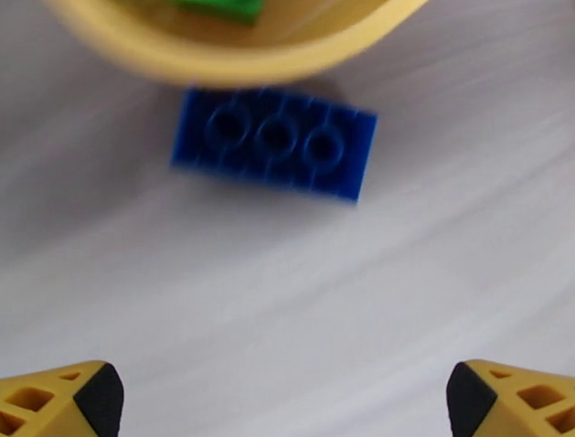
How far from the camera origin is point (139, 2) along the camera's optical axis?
114 millimetres

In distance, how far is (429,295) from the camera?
0.555 ft

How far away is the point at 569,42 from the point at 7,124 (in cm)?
29.0

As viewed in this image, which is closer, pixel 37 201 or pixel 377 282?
pixel 37 201

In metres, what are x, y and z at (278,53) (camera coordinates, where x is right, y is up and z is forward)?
(-0.002, 0.033, 0.073)

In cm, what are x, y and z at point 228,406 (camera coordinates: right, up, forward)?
(-2.7, -8.9, 16.5)

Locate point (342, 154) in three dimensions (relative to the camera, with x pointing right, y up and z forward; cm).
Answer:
(1.8, 2.1, 12.7)

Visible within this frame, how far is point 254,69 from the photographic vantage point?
0.072 metres

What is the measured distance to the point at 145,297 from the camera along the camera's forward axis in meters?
0.146

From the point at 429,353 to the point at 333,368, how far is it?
0.052 metres

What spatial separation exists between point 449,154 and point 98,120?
14.4cm

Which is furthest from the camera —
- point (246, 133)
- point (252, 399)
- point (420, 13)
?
point (252, 399)

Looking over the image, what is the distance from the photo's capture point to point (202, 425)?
0.166 m

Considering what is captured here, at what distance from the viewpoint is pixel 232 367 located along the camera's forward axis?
0.160 meters

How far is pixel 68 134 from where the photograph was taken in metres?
0.127

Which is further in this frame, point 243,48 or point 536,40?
point 536,40

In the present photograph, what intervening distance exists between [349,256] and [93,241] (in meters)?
0.104

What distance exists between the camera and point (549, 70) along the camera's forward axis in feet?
0.512

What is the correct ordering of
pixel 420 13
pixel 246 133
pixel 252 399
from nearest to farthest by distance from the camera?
pixel 246 133 < pixel 420 13 < pixel 252 399

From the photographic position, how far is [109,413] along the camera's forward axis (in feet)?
0.274

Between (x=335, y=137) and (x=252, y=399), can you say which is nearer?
(x=335, y=137)

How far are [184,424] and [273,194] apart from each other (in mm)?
121

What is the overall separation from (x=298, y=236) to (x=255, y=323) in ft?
0.135
